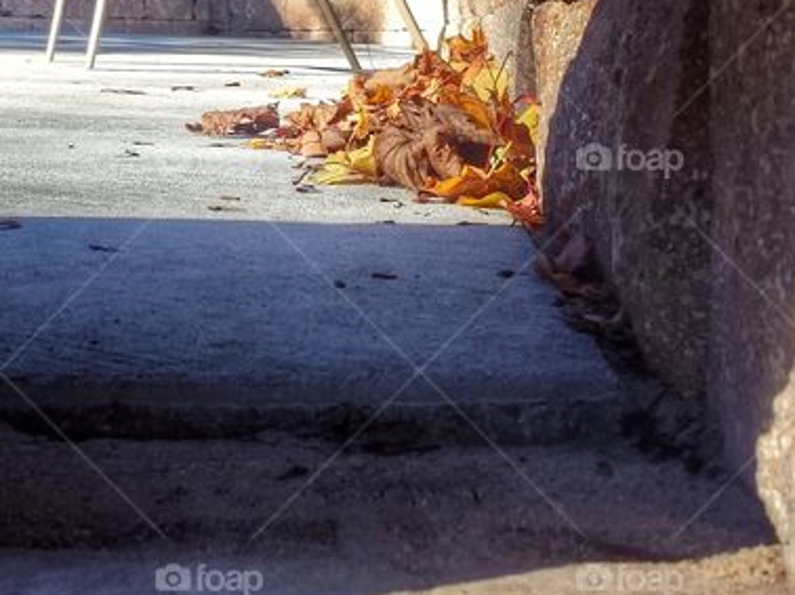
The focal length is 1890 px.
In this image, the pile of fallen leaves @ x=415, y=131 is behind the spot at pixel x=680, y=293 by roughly 95 cm.
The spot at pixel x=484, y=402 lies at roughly 153 cm from the camera.
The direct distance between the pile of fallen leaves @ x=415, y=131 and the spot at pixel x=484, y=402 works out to 97 cm.
